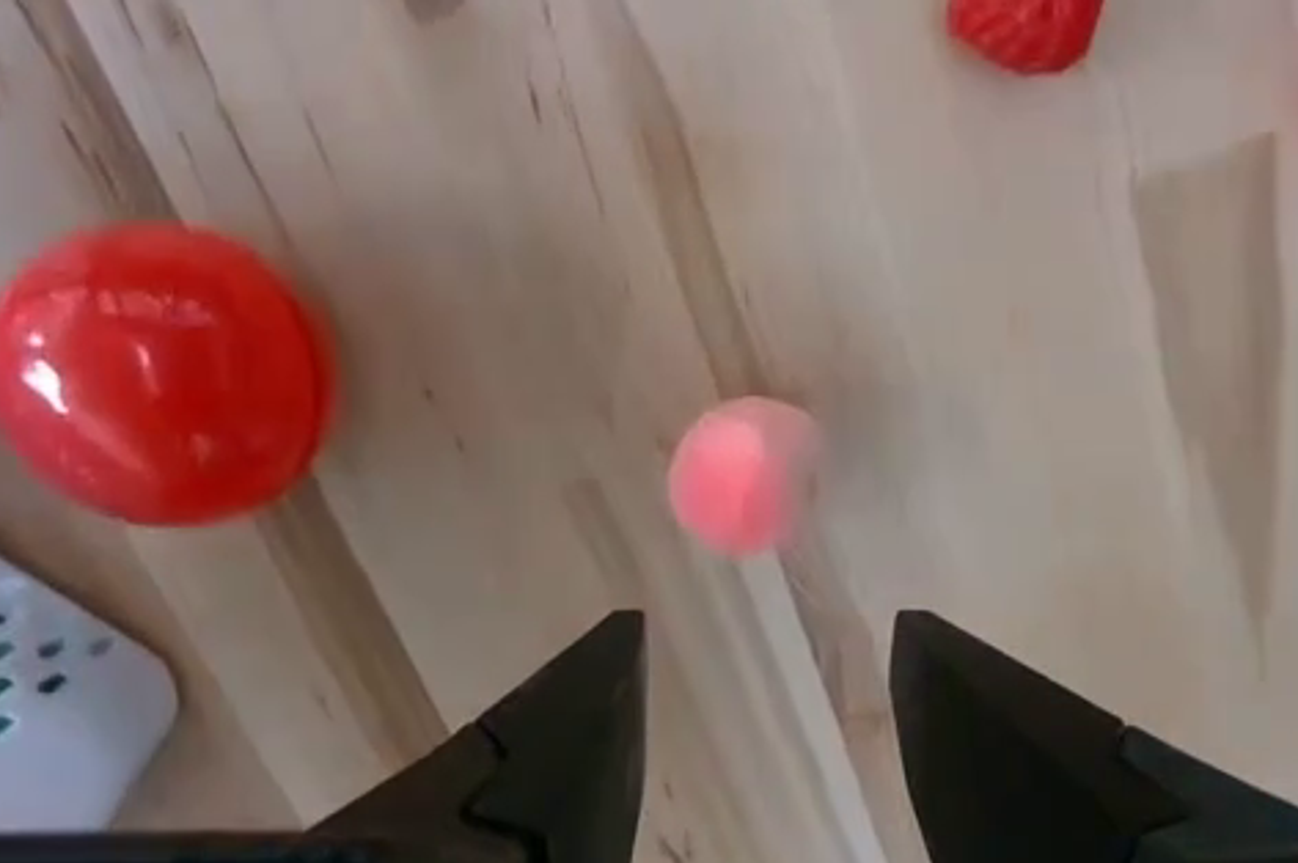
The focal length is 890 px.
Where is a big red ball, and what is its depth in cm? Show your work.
Location: (158, 366)
Edges: (52, 482), (267, 266)
Size in pixels = √((267 - 52)² + (482 - 266)²) = 305 px
Real size ≈ 5.3 cm
Distance from the camera = focal length · real size / size in pixels = 890 · 5.3 / 305 = 15.5 cm
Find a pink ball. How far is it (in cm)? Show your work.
Location: (749, 443)
Edges: (674, 454), (803, 493)
Size in pixels = √((803 - 674)² + (493 - 454)²) = 135 px
Real size ≈ 2.7 cm
Distance from the camera = focal length · real size / size in pixels = 890 · 2.7 / 135 = 17.8 cm
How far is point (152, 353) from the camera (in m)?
0.14
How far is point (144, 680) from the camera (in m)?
0.19
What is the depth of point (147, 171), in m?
0.17
